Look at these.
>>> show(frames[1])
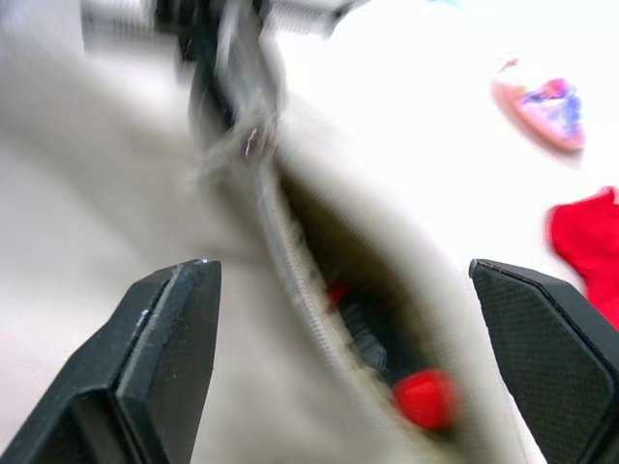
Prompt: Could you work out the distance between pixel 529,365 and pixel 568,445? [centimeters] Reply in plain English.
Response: Around 1.5 cm.

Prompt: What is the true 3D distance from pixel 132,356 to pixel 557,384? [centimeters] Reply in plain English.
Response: It's about 7.4 cm.

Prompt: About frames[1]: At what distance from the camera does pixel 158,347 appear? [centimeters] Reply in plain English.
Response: Looks like 6.0 cm.

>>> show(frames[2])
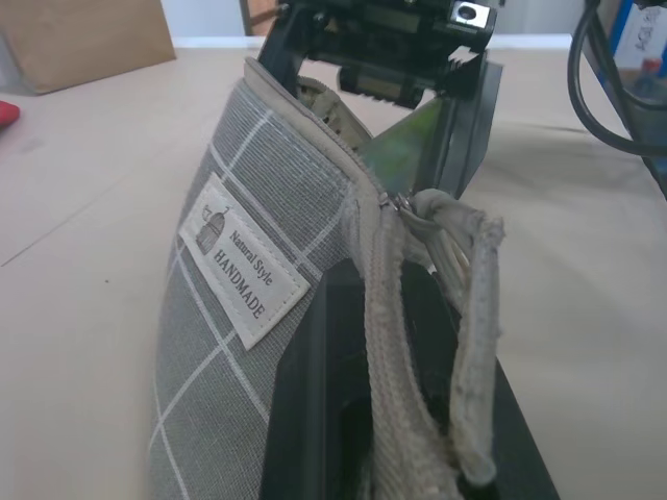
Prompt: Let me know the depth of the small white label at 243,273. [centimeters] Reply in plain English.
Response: Approximately 11.2 cm.

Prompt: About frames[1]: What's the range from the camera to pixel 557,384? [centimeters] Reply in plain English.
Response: The depth is 6.9 cm.

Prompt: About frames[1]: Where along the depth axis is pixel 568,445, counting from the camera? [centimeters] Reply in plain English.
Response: Pixel 568,445 sits about 6.6 cm away.

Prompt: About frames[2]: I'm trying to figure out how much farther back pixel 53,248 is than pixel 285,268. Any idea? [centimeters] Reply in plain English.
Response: 15.7 cm more distance.

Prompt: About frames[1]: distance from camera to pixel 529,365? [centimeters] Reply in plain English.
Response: Roughly 7.7 cm from the viewpoint.

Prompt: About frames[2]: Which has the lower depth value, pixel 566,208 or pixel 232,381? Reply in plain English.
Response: Pixel 232,381, it seems.

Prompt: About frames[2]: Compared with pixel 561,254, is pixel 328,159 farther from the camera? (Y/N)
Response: N

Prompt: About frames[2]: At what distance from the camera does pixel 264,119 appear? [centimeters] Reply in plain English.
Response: Roughly 11.8 cm from the viewpoint.

